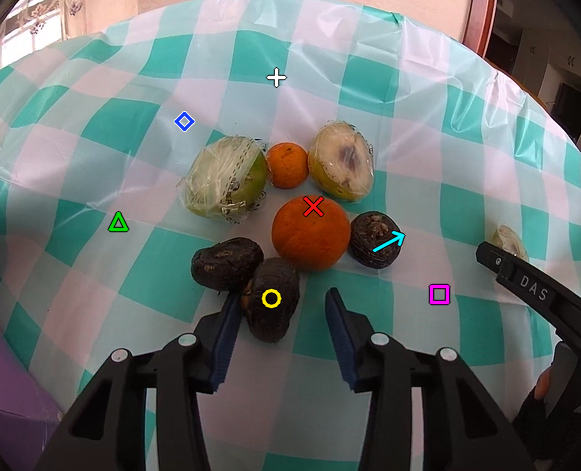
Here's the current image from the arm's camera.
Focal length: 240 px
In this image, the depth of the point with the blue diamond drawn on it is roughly 183 mm.
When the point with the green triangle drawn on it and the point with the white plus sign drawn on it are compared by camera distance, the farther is the point with the white plus sign drawn on it.
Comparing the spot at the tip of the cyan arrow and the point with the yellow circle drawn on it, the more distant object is the spot at the tip of the cyan arrow.
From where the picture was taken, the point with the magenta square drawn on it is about 142 mm away.
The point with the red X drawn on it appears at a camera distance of 127 mm.
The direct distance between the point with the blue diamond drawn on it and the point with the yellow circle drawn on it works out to 179 mm.
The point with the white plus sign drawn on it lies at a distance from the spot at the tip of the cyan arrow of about 179 mm.
